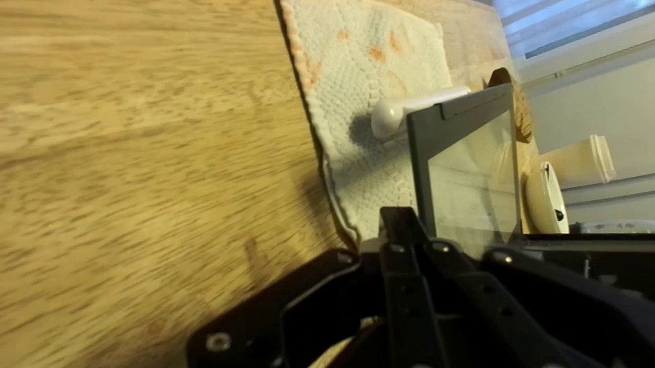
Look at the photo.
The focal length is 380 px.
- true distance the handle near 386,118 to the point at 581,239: 12.2 inches
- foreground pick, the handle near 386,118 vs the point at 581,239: the handle near 386,118
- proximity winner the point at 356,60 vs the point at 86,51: the point at 86,51
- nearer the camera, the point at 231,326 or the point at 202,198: the point at 231,326
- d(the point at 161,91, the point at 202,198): 1.7 inches
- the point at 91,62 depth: 4.8 inches
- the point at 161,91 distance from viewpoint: 5.5 inches
